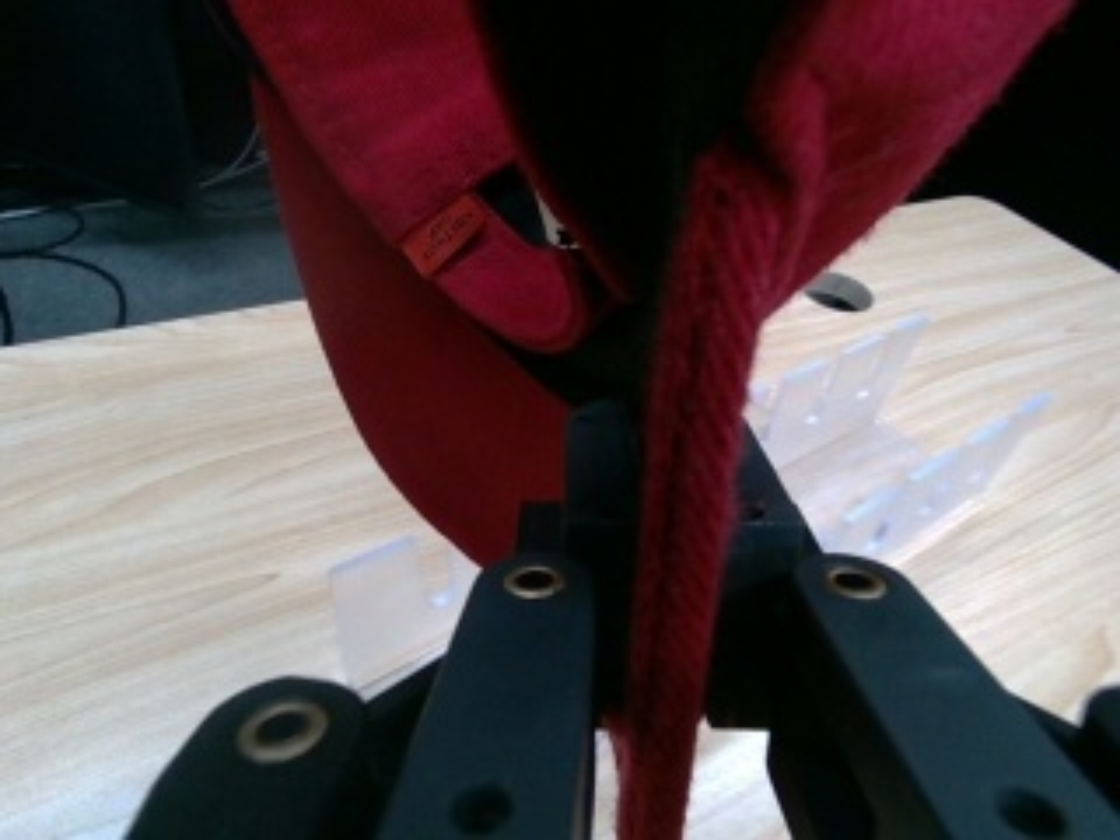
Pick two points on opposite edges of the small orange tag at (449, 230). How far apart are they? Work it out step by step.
Real span ~ 1.6 cm
Edge pixels: (414, 261), (480, 204)
Span in the image = sqrt((480 - 414)**2 + (261 - 204)**2) = 87 px
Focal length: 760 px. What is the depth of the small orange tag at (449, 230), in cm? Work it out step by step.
Depth = focal length * real span / span in the image = 760 * 1.6 / 87 = 14.0 cm
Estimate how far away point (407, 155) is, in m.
0.13
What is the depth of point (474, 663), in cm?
6.4
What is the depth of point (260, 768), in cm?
5.4
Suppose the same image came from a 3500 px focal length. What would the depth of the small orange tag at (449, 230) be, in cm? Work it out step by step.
Depth = focal length * real span / span in the image = 3500 * 1.6 / 87 = 64.4 cm
